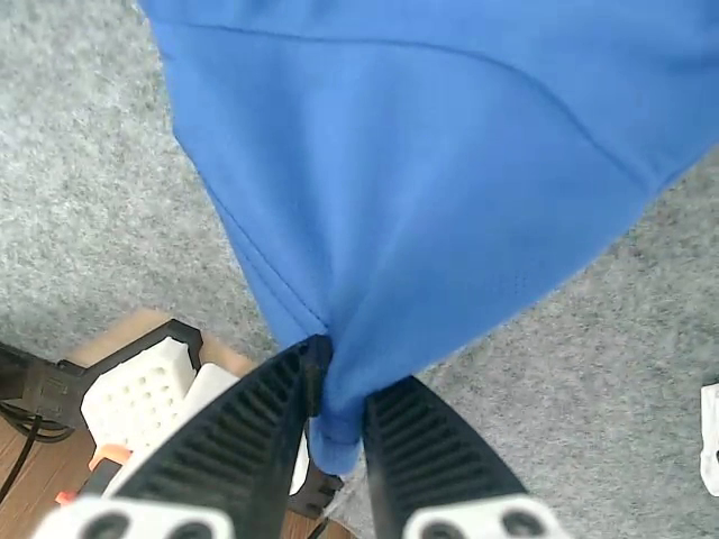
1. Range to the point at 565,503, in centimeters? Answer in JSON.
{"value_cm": 26.8}
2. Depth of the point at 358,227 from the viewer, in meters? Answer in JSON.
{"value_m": 0.161}
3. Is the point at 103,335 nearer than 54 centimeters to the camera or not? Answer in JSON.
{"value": true}
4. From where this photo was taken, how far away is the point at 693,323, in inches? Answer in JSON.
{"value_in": 8.2}
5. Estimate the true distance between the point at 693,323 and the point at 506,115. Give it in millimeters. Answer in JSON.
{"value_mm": 128}
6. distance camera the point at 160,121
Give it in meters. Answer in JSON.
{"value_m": 0.183}
